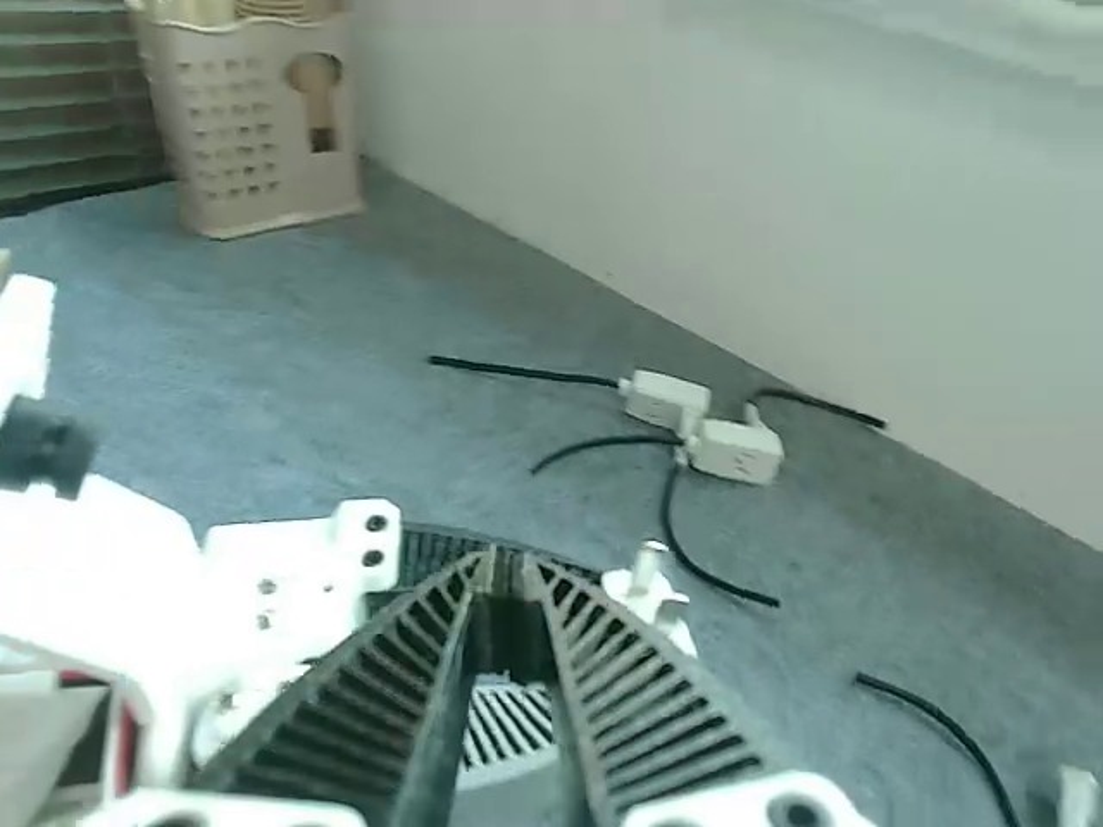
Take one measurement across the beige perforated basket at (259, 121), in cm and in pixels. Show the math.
True size ≈ 16.1 cm
Opposite edges: (156, 121), (354, 108)
Size in pixels = √((354 − 156)² + (121 − 108)²) = 198 px
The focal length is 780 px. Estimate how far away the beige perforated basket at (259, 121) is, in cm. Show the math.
Depth = focal length × true size ÷ size in pixels = 780 × 16.1 ÷ 198 = 63.4 cm
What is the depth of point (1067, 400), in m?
0.485
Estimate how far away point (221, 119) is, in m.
0.624
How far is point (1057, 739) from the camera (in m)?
0.393
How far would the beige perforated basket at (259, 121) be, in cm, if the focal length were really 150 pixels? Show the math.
Depth = focal length × true size ÷ size in pixels = 150 × 16.1 ÷ 198 = 12.2 cm
